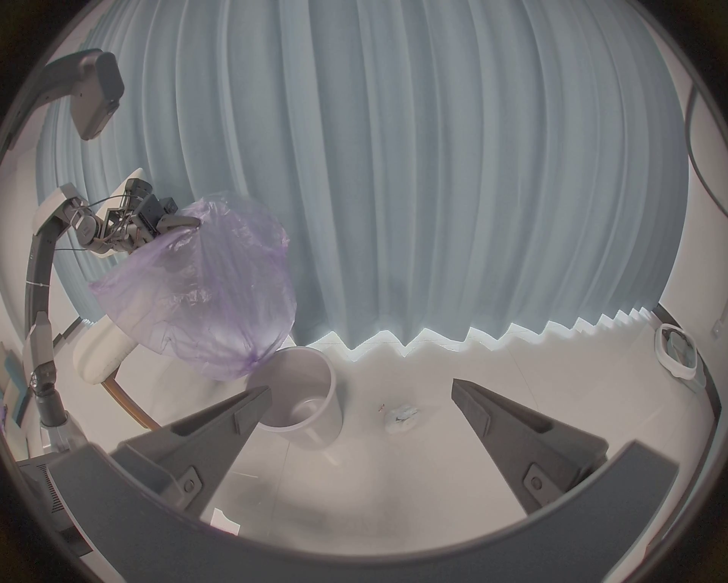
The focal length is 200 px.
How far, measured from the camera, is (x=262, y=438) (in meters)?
0.455

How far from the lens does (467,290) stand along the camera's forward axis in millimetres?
626

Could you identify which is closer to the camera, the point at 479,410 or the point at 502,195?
the point at 479,410

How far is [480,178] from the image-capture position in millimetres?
413

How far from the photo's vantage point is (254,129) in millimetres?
370

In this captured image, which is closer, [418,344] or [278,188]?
[278,188]

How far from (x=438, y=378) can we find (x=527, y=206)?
61.0 centimetres

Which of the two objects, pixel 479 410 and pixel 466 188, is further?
pixel 466 188

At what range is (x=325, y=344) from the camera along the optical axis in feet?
2.550

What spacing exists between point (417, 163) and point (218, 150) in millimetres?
577

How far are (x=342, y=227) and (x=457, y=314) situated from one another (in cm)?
51.1

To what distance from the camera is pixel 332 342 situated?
2.584ft

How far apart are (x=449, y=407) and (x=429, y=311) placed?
32.7cm

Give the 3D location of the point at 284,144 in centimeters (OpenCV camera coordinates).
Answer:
(-20.2, -37.9, 41.2)

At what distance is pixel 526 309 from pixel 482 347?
0.803 feet

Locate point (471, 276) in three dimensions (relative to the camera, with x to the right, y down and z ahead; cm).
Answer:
(35.4, -5.2, 58.9)

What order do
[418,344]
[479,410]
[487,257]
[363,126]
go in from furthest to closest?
[418,344]
[487,257]
[363,126]
[479,410]

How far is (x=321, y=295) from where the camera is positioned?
0.683 m

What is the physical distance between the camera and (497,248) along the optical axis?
0.521 m

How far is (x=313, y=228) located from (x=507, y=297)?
0.706m

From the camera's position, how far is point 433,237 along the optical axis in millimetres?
536

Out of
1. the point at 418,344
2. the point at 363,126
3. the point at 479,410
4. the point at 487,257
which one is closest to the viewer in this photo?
the point at 479,410

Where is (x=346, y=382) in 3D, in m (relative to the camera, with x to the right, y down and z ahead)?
(-0.056, 0.308, 0.630)
